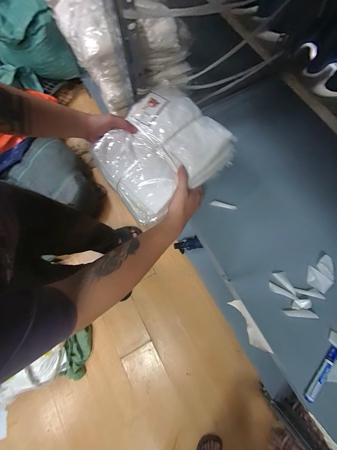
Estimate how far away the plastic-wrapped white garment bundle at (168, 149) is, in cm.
46.5
